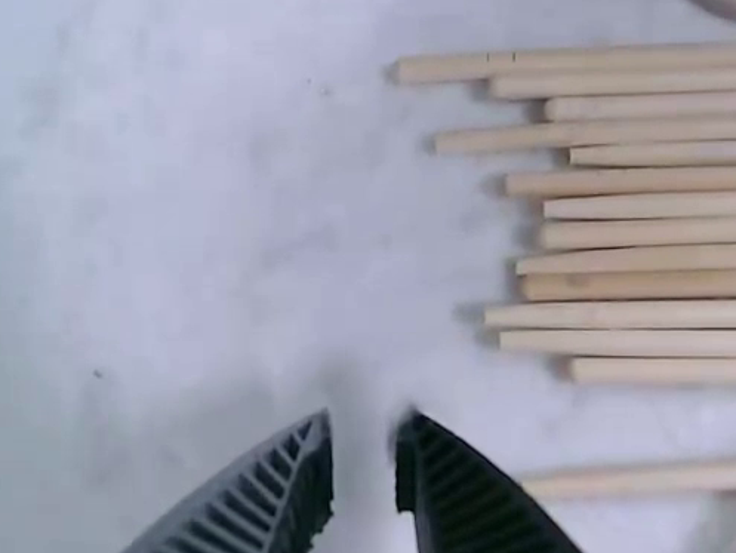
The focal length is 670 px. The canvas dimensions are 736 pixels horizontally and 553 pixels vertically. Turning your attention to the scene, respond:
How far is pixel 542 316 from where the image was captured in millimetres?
126

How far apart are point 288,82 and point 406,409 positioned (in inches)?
2.80

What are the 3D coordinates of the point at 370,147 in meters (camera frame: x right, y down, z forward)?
(0.001, -0.026, 0.138)

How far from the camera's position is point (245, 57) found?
142mm

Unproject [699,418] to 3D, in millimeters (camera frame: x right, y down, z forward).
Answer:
(63, 27, 130)

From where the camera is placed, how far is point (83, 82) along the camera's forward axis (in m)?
0.142

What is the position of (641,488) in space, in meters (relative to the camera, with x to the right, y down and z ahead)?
(0.051, 0.039, 0.126)

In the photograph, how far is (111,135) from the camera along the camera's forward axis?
5.54 inches

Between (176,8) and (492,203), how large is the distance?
0.255 ft

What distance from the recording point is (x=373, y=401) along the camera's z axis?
13.2 cm

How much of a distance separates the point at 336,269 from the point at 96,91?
0.063 metres

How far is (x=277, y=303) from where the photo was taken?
0.443 feet

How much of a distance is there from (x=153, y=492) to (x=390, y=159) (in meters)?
0.082

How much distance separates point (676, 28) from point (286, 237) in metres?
0.089

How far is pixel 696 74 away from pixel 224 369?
4.33 inches

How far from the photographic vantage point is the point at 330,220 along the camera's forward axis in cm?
13.7

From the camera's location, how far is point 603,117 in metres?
0.136

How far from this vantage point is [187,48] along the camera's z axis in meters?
0.142
